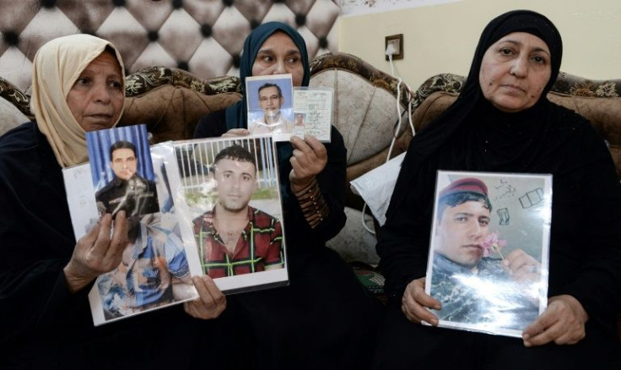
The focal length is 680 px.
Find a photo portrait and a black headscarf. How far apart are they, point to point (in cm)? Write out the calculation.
Photo portrait: at (489, 250), depth ≈ 137.0 cm
Black headscarf: at (486, 120), depth ≈ 155.9 cm
Difference across the image ≈ 28.2 cm
Depth difference = 155.9 - 137.0 = 18.9 cm
Distance = sqrt(difference across the image^2 + depth difference^2) = sqrt(28.2^2 + 18.9^2) = 33.9 cm
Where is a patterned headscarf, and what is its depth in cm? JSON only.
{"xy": [249, 61], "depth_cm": 165.8}
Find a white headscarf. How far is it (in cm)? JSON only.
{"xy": [57, 88], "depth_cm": 137.7}
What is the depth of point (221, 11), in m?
2.128
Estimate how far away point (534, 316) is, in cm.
132.3
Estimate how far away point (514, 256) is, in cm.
135.8
